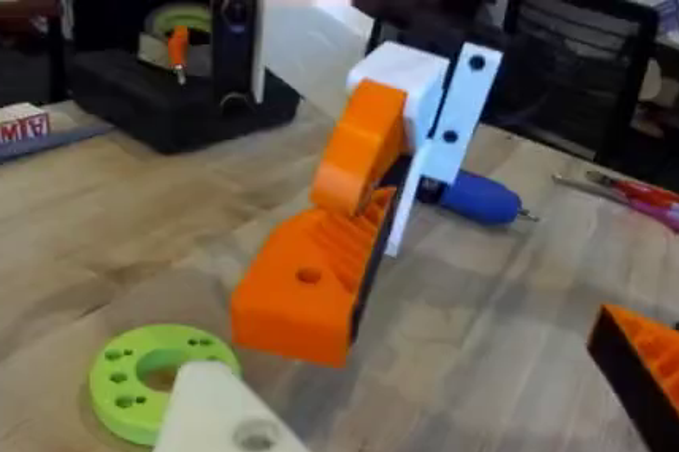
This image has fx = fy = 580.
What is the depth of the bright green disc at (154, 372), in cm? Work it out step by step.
Actual span ≈ 8.6 cm
Edge pixels: (100, 417), (206, 331)
Apparent span = √((206 - 100)² + (417 - 331)²) = 136 px
Distance = focal length · actual span / apparent span = 580 · 8.6 / 136 = 36.7 cm
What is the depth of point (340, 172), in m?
0.220
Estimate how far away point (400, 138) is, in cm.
25.9
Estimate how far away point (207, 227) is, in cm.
52.3
